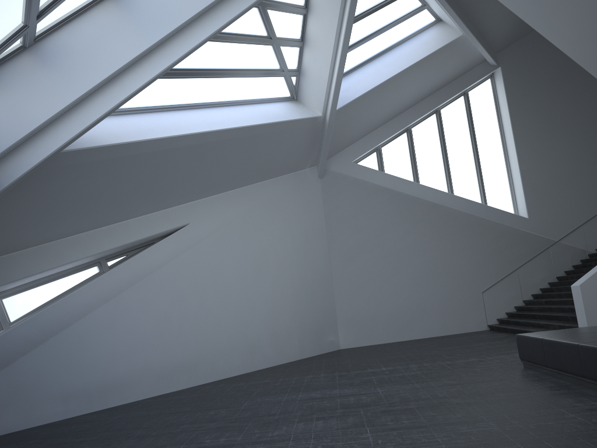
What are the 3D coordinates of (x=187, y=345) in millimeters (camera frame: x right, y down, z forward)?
(-2423, 2652, 11278)

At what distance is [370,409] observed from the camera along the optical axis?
6.90m

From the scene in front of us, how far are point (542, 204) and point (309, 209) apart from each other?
8.92 m

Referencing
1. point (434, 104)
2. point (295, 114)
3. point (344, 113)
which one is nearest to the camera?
point (295, 114)

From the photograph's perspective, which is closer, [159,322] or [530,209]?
[159,322]

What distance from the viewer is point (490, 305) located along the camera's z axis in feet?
58.1

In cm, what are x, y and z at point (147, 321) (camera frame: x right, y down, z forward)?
(-308, 199, 1053)

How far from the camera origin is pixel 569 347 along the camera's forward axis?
702cm

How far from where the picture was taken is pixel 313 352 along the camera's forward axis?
15119 millimetres

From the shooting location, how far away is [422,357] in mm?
11815

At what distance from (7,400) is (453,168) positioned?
15.8 meters

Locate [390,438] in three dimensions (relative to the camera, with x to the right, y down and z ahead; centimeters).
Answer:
(95, 222, 534)

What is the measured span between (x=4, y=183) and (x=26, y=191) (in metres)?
0.83

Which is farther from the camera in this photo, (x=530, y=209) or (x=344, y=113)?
(x=530, y=209)

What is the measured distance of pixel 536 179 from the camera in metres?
19.0

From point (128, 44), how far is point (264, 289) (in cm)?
733

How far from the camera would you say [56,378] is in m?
8.80

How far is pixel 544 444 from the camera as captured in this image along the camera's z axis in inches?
181

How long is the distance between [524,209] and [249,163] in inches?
428

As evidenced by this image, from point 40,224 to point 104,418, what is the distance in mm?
3508

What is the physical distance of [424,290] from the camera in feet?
56.7

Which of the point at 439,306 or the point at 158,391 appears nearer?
the point at 158,391

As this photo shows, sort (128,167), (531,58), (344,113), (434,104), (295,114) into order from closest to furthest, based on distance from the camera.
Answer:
(128,167), (295,114), (344,113), (434,104), (531,58)
